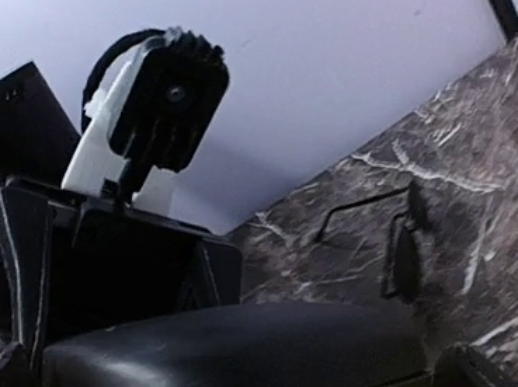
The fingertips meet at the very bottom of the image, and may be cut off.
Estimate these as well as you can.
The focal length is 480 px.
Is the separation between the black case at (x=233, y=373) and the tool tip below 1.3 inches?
No.
